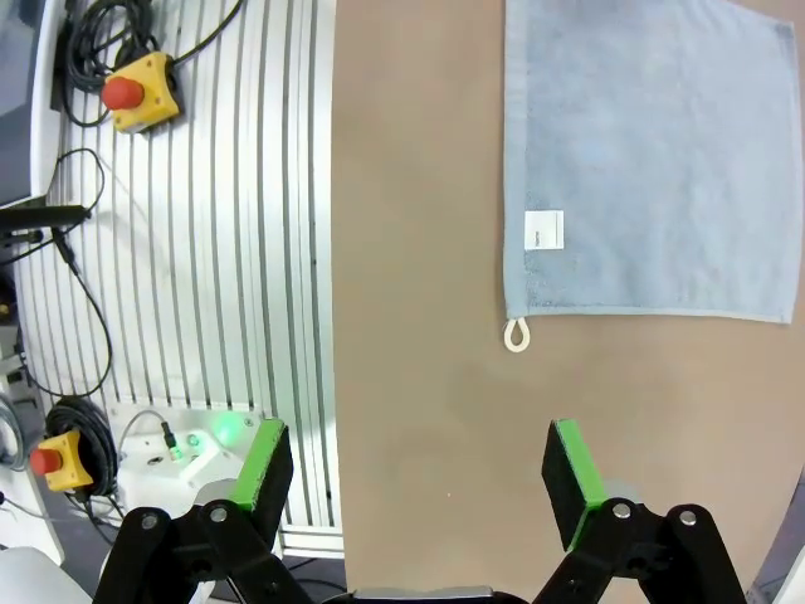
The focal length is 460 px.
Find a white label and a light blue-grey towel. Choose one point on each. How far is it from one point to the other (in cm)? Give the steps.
White label: at (544, 223), depth ~ 35.6 cm
Light blue-grey towel: at (652, 110), depth ~ 33.4 cm
Offset in the image plane ~ 14.9 cm
Depth offset = 35.6 - 33.4 = 2.2 cm
Distance = sqrt(offset in the image plane**2 + depth offset**2) = sqrt(14.9**2 + 2.2**2) = 15.1 cm
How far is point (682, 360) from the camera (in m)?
0.379
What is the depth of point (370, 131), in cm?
34.4
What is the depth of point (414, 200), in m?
0.355
